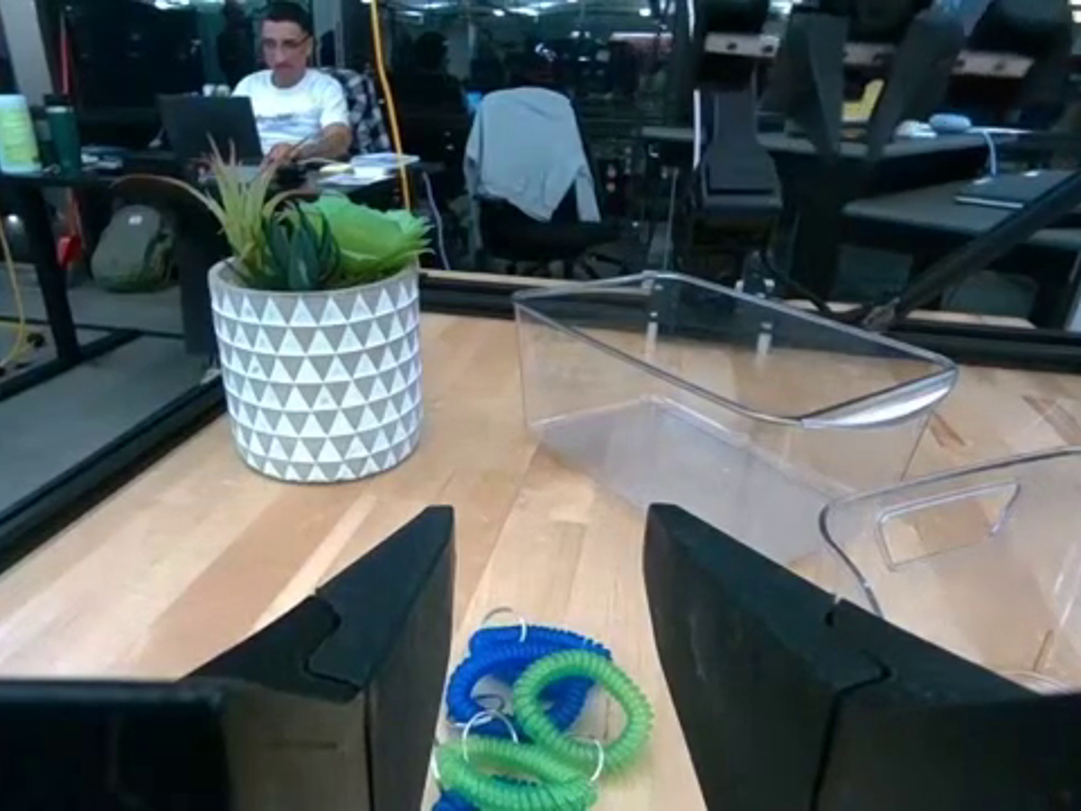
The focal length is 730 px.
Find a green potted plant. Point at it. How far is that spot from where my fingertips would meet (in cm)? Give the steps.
Where the fingertips would meet: at (551, 540), depth ~ 11.0 cm
Green potted plant: at (314, 284), depth ~ 42.2 cm
Ahead = object depth - fingertip depth = 42.2 - 11.0 = 31.2 cm
Right of the fingertips ~ -10.8 cm
Down from the fingertips ~ -9.3 cm
Straight-line distance = sqrt(ahead**2 + right**2 + down**2) = sqrt(31.2**2 + (-10.8)**2 + (-9.3)**2) = 34.3 cm
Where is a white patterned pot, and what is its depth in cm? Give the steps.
Pixel: (320, 348)
Edge pixels: (223, 373), (421, 365)
Span in pixels = sqrt((421 - 223)**2 + (373 - 365)**2) = 198 px
Physical span ~ 12.4 cm
Distance from the camera = focal length * physical span / span in pixels = 730 * 12.4 / 198 = 45.7 cm
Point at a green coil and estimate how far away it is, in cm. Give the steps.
Pixel: (575, 663)
Edge pixels: (524, 670), (641, 748)
Span in pixels = sqrt((641 - 524)**2 + (748 - 670)**2) = 141 px
Physical span ~ 5.2 cm
Distance from the camera = focal length * physical span / span in pixels = 730 * 5.2 / 141 = 26.9 cm
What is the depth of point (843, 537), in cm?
41.5
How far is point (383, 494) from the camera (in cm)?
45.7
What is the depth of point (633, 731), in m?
0.282
